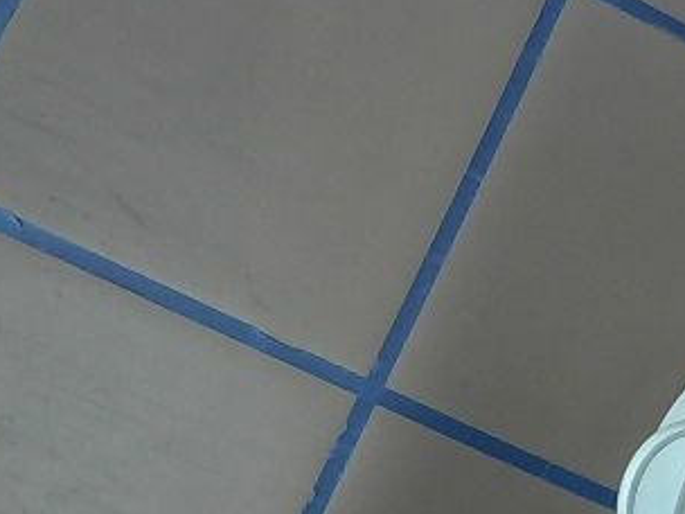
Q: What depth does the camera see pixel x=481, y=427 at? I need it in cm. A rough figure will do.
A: 53cm
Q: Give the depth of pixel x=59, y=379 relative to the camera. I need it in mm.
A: 533mm
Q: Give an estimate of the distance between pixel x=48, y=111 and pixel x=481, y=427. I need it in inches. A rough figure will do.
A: 10in
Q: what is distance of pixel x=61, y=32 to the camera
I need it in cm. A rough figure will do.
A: 54cm
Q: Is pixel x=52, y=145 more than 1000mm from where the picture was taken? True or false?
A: false
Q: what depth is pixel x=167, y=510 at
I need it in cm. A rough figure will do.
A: 53cm
